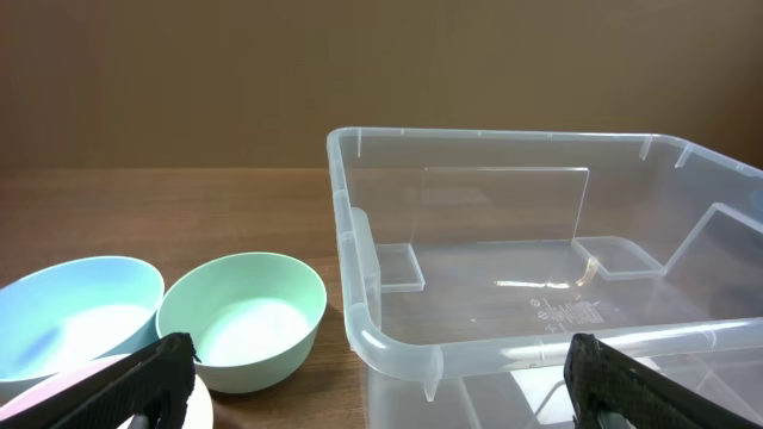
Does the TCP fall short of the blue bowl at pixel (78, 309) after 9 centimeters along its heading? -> Yes.
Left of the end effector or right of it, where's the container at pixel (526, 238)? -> right
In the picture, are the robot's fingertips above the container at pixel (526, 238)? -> No.
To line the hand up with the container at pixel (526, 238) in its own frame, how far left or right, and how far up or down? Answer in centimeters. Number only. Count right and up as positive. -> (16.4, -14.6)
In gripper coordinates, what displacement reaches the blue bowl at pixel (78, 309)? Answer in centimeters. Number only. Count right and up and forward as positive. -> (-25.0, -13.5, 17.7)
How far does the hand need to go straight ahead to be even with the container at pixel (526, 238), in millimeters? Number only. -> 314
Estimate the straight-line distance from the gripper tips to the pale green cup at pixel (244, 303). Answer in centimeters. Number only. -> 27.6
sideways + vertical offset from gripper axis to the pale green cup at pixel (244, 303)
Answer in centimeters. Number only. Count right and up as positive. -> (-12.1, -14.6)
